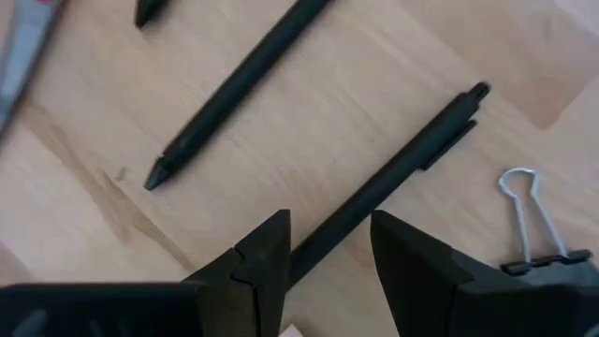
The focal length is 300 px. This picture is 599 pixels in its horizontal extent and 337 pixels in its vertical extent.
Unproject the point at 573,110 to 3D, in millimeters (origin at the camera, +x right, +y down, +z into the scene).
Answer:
(118, -25, 130)

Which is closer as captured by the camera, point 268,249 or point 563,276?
point 268,249

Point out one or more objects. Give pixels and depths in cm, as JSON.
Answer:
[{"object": "black pen", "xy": [393, 178], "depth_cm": 12.1}]

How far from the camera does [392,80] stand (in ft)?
0.43

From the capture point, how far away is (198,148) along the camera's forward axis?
0.12 meters

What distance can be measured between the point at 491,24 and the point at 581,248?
0.336 ft

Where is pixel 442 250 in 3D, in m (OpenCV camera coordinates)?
(0.034, 0.019, 0.071)

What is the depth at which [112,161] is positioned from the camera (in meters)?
0.13

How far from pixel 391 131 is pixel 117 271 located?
128 mm

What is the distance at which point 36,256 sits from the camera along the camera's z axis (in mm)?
123

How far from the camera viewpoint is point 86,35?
13.2 cm

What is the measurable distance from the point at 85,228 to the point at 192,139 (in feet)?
0.19

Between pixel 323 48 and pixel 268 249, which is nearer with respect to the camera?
pixel 268 249

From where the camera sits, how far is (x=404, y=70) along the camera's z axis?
132 mm

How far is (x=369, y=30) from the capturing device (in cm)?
13.4

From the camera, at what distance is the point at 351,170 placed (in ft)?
0.42

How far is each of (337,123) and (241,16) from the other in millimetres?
64
